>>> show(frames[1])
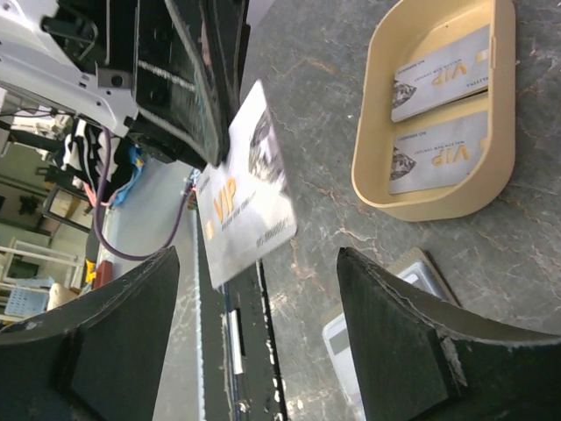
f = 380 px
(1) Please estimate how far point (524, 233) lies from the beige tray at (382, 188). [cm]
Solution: 10.6 cm.
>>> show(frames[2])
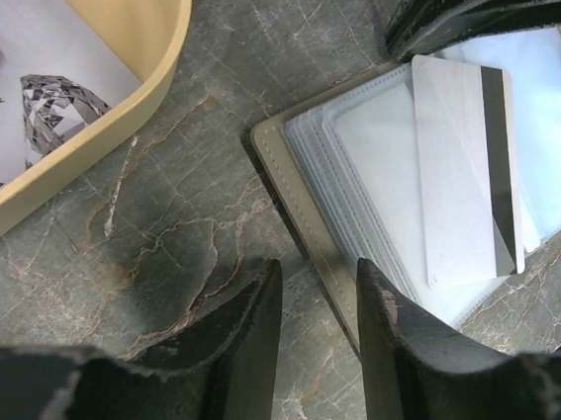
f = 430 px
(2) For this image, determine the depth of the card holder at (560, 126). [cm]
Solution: 18.8 cm.
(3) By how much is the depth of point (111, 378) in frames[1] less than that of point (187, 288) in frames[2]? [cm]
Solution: 6.4 cm.
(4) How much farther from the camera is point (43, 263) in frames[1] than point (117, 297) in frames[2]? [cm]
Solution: 417.6 cm.
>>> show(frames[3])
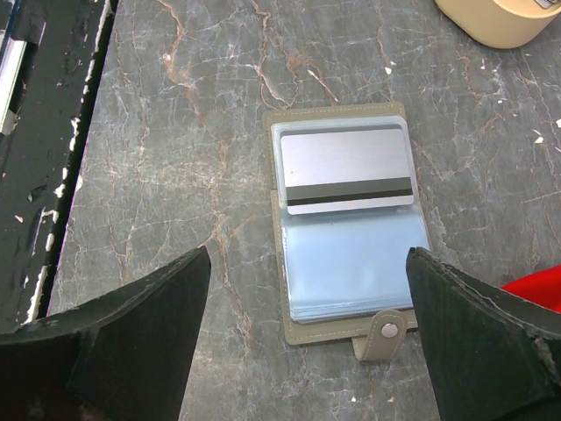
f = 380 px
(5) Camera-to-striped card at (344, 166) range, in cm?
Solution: 25.2 cm.
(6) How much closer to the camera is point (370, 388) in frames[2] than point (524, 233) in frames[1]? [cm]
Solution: 12.9 cm.
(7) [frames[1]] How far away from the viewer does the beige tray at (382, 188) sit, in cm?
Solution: 31.1 cm.
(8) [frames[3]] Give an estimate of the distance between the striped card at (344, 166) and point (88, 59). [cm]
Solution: 19.9 cm.
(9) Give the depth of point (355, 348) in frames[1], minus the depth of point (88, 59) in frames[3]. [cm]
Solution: -15.9 cm.
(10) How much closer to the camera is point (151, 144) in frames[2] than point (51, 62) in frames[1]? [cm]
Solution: 26.9 cm.
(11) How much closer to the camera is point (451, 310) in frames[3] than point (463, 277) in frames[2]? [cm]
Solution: 6.2 cm.
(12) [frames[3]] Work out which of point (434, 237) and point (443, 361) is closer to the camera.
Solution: Point (443, 361).
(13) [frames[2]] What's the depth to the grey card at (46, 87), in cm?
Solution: 12.8 cm.
